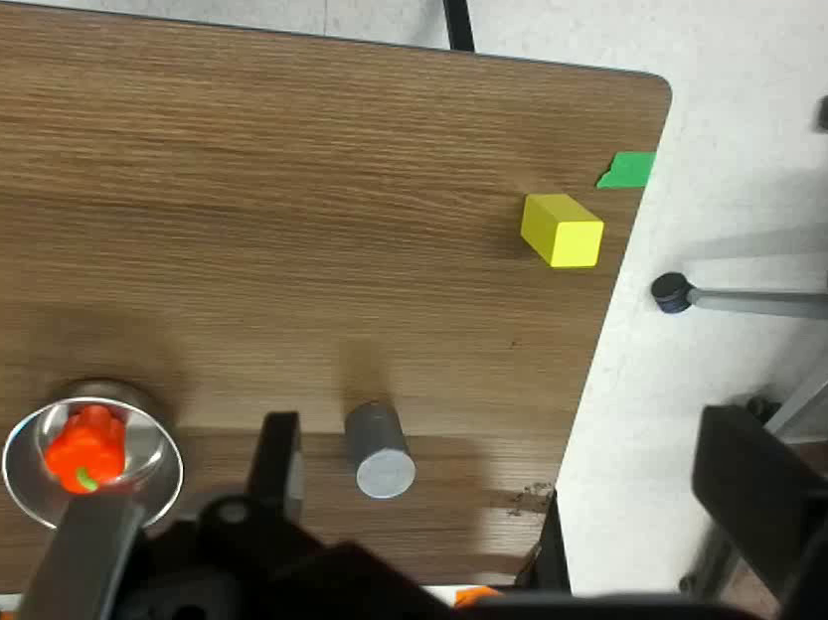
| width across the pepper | 5.6 cm |
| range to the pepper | 48.6 cm |
